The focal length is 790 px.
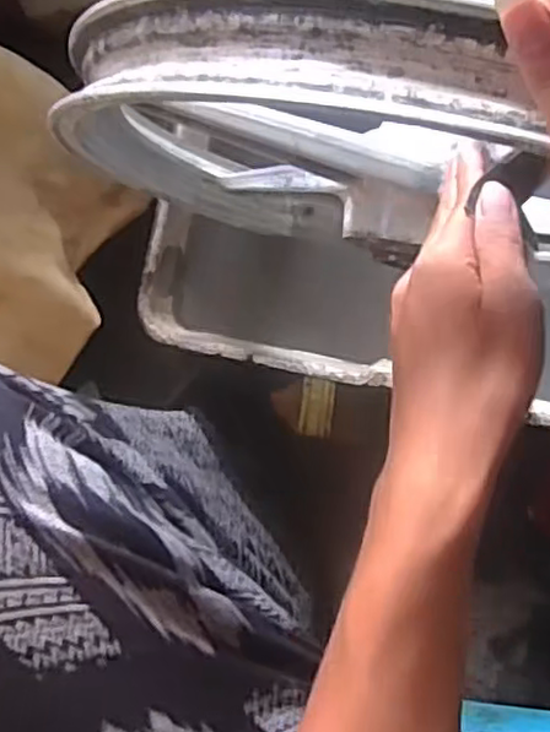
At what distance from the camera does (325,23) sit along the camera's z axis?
284 mm

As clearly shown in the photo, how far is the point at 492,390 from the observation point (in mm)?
304

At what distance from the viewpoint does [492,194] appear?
0.34 metres

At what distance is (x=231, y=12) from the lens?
30.1 centimetres

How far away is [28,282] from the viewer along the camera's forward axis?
62.7 centimetres

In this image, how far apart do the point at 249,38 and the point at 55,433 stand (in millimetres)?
200

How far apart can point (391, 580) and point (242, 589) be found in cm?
15.5

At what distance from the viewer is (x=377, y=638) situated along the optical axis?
0.31 metres

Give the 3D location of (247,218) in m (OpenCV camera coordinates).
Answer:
(-0.022, -0.128, 0.658)

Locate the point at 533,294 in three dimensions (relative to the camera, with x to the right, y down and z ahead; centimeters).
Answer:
(10.8, -3.1, 31.8)

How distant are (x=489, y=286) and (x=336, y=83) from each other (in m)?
0.10

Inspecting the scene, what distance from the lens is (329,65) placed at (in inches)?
11.54

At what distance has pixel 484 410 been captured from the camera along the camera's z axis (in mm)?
303

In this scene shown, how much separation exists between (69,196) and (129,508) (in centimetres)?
40.6

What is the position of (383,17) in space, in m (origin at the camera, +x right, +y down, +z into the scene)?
(0.041, -0.131, 0.275)

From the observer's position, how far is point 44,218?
669 millimetres

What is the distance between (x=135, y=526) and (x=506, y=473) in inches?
15.99
